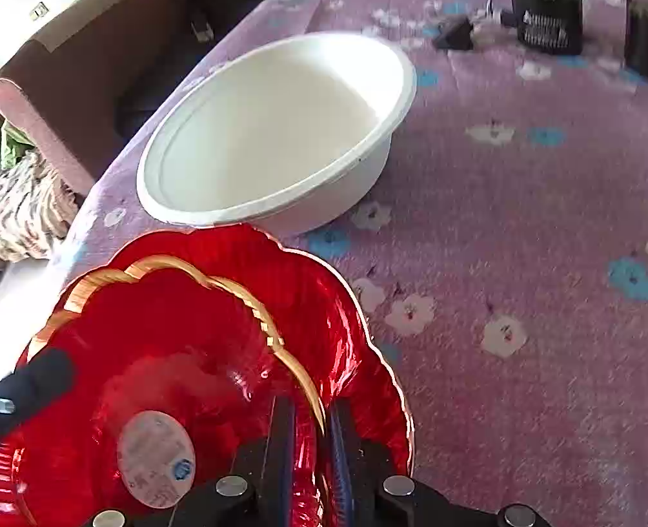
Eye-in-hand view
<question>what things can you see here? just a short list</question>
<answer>red gold-rimmed dishes, white bowl, flowered tablecloth, black gripper, dark objects at the back</answer>
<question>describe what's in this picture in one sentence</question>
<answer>a black gripper is at the gold rim of a shiny red scalloped dish, with another red dish under it and a white bowl behind, on a purple flowered tablecloth.</answer>
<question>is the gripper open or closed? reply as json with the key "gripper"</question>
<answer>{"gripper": "mostly closed"}</answer>
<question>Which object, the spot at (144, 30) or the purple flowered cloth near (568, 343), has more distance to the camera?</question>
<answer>spot at (144, 30)</answer>
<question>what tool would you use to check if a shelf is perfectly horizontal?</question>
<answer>a spirit level</answer>
